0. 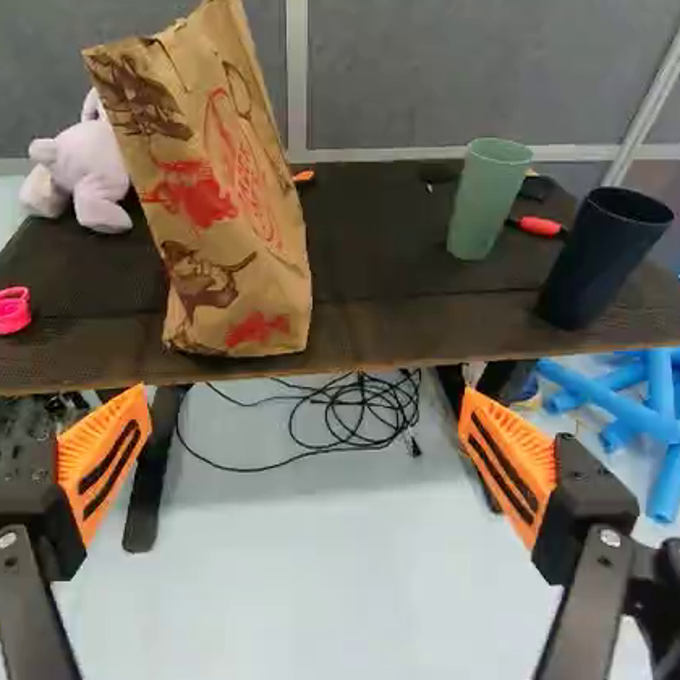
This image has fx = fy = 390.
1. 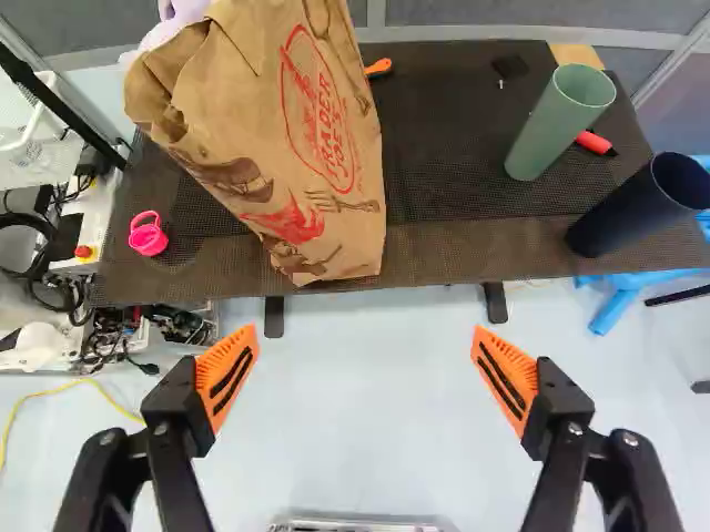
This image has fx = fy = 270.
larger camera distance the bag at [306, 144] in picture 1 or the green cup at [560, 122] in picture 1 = the green cup
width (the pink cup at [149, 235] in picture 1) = 60 millimetres
